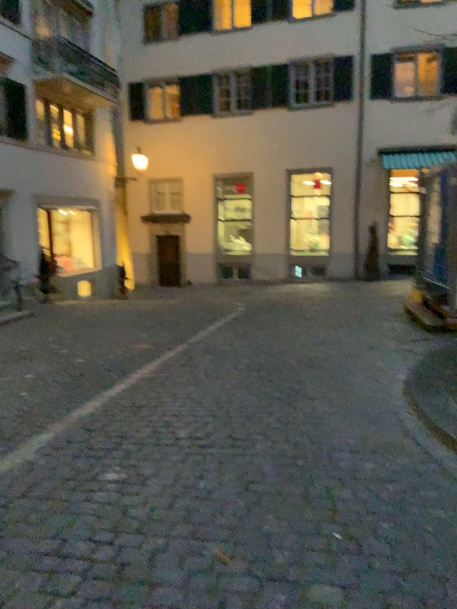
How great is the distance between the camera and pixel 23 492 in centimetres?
286

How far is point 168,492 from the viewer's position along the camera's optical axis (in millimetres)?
2805

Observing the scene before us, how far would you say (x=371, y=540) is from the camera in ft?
7.62

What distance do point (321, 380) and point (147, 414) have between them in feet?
5.57

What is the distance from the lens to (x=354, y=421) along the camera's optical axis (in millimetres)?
3789

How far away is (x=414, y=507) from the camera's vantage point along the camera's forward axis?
2600mm

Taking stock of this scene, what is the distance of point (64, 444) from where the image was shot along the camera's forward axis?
354 centimetres

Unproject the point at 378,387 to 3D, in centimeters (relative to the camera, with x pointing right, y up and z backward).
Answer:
(134, -80, -451)

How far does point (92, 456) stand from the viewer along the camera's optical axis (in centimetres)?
332

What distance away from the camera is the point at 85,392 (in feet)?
15.8

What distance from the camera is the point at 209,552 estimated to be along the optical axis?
2248 millimetres

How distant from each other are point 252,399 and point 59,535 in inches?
88.1

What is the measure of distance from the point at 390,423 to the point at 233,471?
133 cm

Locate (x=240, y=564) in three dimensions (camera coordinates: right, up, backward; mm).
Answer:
(55, -1134, -2160)

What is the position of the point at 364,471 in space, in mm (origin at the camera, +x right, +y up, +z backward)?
(809, -1026, -3002)

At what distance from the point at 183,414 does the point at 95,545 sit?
180 cm

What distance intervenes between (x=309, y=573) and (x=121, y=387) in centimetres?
315
